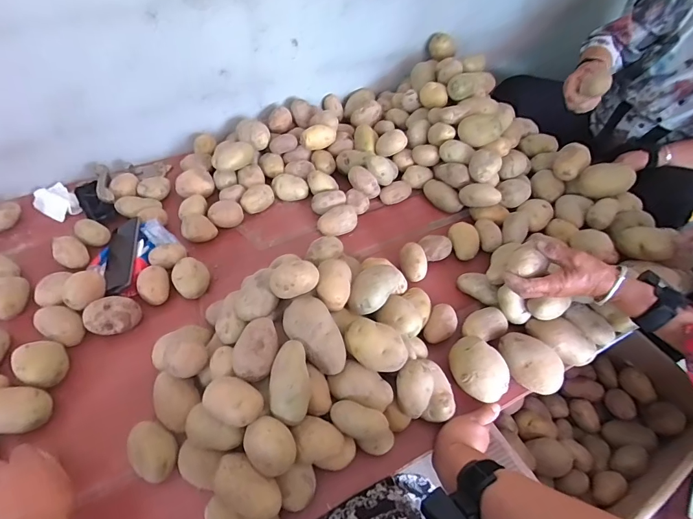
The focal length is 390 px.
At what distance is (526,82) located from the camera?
1.053m

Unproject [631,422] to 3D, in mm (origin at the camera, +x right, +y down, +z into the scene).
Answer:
(569, 327, 774)

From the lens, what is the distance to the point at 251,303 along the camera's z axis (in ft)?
1.692

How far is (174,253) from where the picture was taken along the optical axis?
0.661 metres

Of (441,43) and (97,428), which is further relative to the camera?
(441,43)

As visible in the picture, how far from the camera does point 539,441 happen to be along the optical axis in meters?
0.754

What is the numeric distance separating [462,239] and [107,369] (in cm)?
61.7

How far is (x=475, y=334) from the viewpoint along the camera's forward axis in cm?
60.0

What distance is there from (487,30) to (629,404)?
3.197 ft

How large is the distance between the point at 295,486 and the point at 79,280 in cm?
43.9

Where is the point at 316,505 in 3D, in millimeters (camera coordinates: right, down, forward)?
(-37, 304, 479)

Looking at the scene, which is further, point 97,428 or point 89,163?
point 89,163

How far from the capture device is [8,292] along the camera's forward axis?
0.604 m

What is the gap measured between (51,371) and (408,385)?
1.601 ft

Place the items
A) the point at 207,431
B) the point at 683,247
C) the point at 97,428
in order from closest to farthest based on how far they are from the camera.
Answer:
1. the point at 207,431
2. the point at 97,428
3. the point at 683,247

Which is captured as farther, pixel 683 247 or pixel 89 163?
pixel 89 163

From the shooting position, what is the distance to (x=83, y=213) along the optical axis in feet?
2.470

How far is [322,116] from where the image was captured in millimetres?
858

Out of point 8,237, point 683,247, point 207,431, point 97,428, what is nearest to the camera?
point 207,431

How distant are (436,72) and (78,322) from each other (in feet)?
2.906

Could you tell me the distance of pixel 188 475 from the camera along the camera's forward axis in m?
0.475

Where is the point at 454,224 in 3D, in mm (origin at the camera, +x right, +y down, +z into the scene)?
(208, -66, 740)

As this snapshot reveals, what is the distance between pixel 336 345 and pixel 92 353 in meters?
0.386
